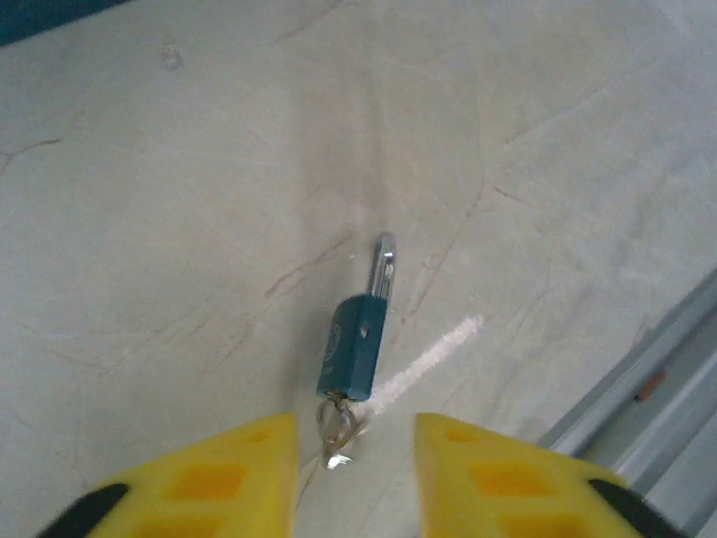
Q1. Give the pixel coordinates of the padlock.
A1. column 356, row 342

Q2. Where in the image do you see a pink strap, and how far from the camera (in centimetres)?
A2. No pink strap in view, so I can't say.

